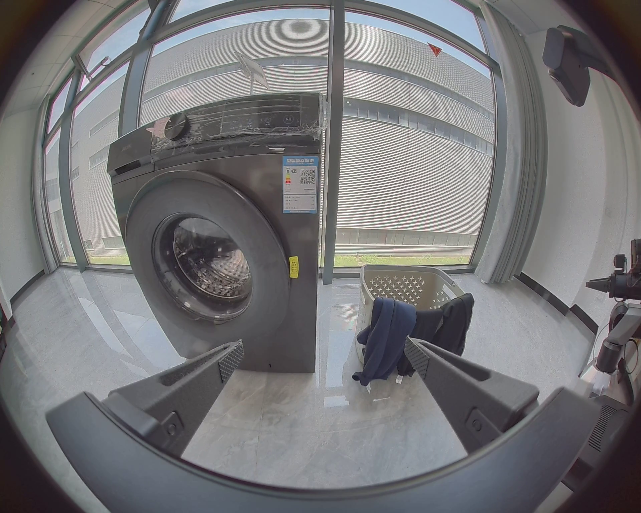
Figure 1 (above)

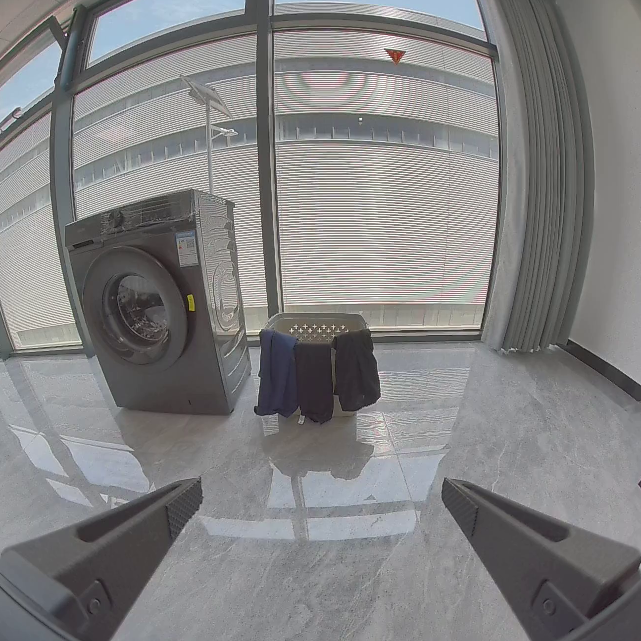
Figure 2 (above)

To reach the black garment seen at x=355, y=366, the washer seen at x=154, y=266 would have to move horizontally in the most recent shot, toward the right.
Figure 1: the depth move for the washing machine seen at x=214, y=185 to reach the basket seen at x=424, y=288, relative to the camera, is farther
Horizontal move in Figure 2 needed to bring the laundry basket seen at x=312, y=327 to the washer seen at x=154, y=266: left.
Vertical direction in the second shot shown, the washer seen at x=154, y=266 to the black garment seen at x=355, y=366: down.
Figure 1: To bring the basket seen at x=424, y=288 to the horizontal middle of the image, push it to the left.
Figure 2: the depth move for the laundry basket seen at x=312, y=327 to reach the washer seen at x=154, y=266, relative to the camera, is closer
